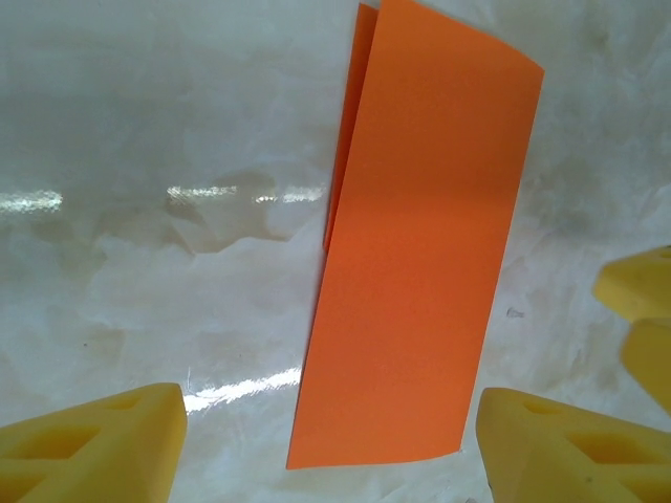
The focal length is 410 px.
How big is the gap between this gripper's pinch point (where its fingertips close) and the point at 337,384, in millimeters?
87

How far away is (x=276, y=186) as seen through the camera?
5.96 inches

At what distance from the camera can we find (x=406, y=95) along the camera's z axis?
0.554 feet

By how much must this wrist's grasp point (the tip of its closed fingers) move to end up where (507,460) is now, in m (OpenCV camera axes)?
(0.034, 0.006, -0.015)

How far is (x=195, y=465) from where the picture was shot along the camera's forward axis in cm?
15.5

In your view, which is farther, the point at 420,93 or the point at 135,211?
the point at 420,93

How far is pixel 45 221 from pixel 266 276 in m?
0.07

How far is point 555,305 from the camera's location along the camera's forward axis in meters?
0.24

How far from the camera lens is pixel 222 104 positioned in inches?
5.43

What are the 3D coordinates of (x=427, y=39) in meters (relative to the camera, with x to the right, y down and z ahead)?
(0.041, -0.089, 0.169)

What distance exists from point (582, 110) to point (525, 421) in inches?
8.24

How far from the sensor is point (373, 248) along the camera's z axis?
17.4 centimetres

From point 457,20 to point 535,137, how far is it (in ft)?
0.24

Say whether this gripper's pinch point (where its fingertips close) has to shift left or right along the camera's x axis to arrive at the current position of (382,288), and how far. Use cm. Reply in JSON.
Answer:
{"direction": "right", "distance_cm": 2.2}

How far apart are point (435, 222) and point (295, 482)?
0.13m

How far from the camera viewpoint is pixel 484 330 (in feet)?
0.70

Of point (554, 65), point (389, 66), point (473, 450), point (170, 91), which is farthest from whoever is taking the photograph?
point (473, 450)

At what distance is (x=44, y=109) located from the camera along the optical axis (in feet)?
0.38

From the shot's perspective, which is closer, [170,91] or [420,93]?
[170,91]

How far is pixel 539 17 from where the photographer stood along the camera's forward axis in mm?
195

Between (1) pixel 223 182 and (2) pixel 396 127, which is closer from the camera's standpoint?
(1) pixel 223 182

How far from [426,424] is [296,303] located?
0.329ft

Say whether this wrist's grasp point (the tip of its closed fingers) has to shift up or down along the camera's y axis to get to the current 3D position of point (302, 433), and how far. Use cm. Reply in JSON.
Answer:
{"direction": "down", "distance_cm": 4.1}

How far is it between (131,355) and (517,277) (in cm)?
18.6

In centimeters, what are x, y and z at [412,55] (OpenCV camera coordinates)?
(3.4, -8.2, 16.7)

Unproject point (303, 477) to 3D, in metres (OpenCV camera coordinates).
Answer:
(-0.011, 0.097, 0.178)

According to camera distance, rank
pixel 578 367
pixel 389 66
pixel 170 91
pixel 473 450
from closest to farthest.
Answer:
1. pixel 170 91
2. pixel 389 66
3. pixel 473 450
4. pixel 578 367
